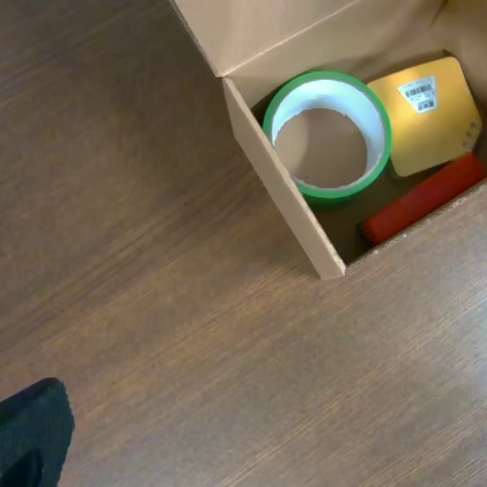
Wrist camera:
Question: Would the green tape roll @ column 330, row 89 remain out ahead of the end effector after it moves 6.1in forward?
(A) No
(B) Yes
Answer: (B) Yes

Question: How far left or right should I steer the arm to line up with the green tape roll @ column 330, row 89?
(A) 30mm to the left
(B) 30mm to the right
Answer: (B) 30mm to the right

